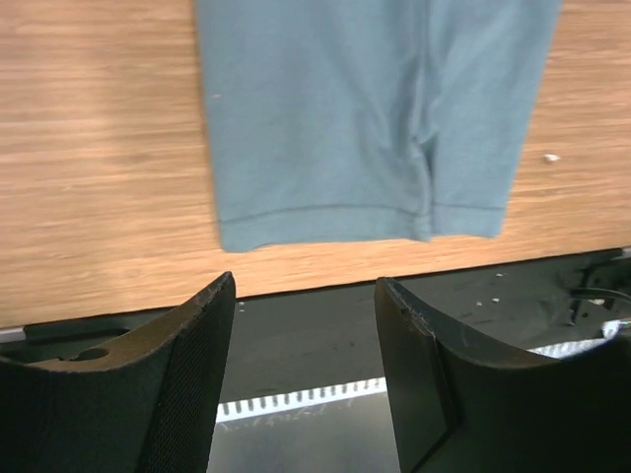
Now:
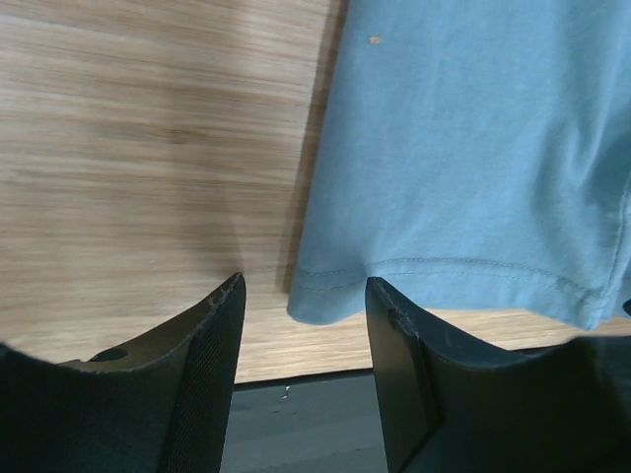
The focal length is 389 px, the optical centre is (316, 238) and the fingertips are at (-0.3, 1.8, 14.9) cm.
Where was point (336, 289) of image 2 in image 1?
[240, 229]
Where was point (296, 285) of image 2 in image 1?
[221, 231]
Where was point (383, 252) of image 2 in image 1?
[265, 206]
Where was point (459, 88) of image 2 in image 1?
[281, 106]
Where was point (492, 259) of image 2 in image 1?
[348, 203]
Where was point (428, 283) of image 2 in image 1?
[306, 222]
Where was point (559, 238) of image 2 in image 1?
[385, 182]
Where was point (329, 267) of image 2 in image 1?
[236, 218]
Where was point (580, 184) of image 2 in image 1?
[389, 146]
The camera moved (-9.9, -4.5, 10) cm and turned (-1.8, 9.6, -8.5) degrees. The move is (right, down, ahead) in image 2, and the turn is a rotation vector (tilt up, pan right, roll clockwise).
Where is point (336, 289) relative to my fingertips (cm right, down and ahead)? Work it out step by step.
In image 1: (240, 229)
Lens distortion: small
With the camera's turn undone = (240, 229) rotated by (1.8, -9.6, 8.5) degrees = (173, 199)
Parallax in x = 173 - 336 = -163 px
Pixels from centre = 173 - 316 = -143 px
Depth = (focal length * move right - pixels from centre * move ahead) / parallax = (389 * (-9.9) - (-143) * 10) / (-163) = (-3851.1 - (-1430)) / (-163) = -2421.1 / (-163) = 14.9 cm
Right of the camera = (x - centre x) * depth / focal length = (336 - 316) * 14.9 / 389 = 0.8 cm
Down from the camera = (y - centre y) * depth / focal length = (289 - 238) * 14.9 / 389 = 2.0 cm
From the fingertips = (right, down, depth) - fingertips = (0.8, 2.0, 14.9) - (-0.3, 1.8, 14.9) = (1.1, 0.2, 0.0) cm
Between the fingers? yes
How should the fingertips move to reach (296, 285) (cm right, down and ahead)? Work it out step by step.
In image 1: (221, 231)
Lens distortion: small
With the camera's turn undone = (221, 231) rotated by (1.8, -9.6, 8.5) degrees = (151, 198)
Parallax in x = 151 - 296 = -145 px
Pixels from centre = 151 - 316 = -165 px
Depth = (focal length * move right - pixels from centre * move ahead) / parallax = (389 * (-9.9) - (-165) * 10) / (-145) = (-3851.1 - (-1650)) / (-145) = -2201.1 / (-145) = 15.2 cm
Right of the camera = (x - centre x) * depth / focal length = (296 - 316) * 15.2 / 389 = -0.8 cm
Down from the camera = (y - centre y) * depth / focal length = (285 - 238) * 15.2 / 389 = 1.8 cm
From the fingertips = (right, down, depth) - fingertips = (-0.8, 1.8, 15.2) - (-0.3, 1.8, 14.9) = (-0.5, 0.0, 0.3) cm
Between the fingers? yes
